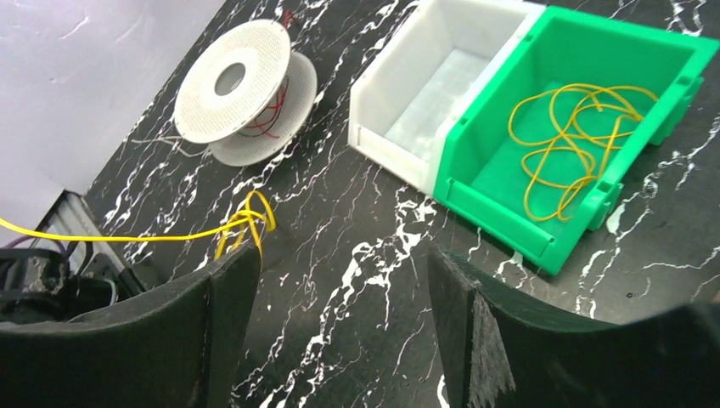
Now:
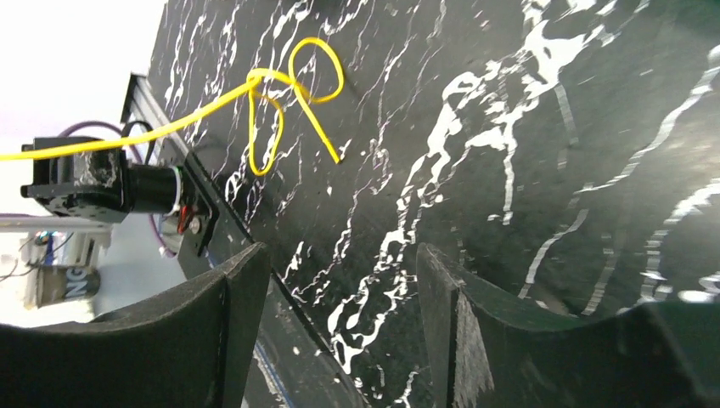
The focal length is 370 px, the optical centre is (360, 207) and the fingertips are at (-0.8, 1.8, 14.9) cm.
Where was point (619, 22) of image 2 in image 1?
[435, 231]
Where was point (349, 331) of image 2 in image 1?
out of view
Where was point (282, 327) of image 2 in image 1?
out of view
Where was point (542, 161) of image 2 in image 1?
[404, 294]
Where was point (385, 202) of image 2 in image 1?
[311, 317]
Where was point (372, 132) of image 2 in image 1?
[305, 269]
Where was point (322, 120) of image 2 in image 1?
[267, 257]
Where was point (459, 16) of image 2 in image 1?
[362, 211]
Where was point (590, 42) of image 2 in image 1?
[424, 237]
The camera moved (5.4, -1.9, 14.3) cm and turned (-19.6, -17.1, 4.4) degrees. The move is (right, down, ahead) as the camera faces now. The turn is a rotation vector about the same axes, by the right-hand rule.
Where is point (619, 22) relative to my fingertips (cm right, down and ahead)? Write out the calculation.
Same point in image 1: (435, 231)
Lens distortion: small
Corrected for the turn = (435, 231) rotated by (19.6, 17.1, -4.4) degrees = (565, 84)
Disparity in y = 84 − 22 = 62 px
Pixels from centre = 84 − 207 = -123 px
Depth = (focal length × move down − pixels from centre × move ahead) ÷ disparity = (370 × (-1.9) − (-123) × 14.3) ÷ 62 = (-703 − (-1758.9)) ÷ 62 = 1055.9 ÷ 62 = 17.0 cm
Right of the camera ≈ 12.1 cm
Down from the camera ≈ -8.6 cm
From the fingertips = (right, down, depth) − fingertips = (12.1, -8.6, 17.0) − (-0.8, 1.8, 14.9) = (12.9, -10.4, 2.1) cm
Between the fingers? no
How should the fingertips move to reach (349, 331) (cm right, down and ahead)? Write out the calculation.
Same point in image 1: out of view, so can't triangulate
Estimated depth ≈ 26.7 cm
Right of the camera = (x − centre x) × depth ÷ focal length = (349 − 360) × 26.7 ÷ 370 = -0.8 cm
Down from the camera = (y − centre y) × depth ÷ focal length = (331 − 207) × 26.7 ÷ 370 = 8.9 cm
From the fingertips = (right, down, depth) − fingertips = (-0.8, 8.9, 26.7) − (-0.8, 1.8, 14.9) = (0.0, 7.1, 11.8) cm
Between the fingers? no
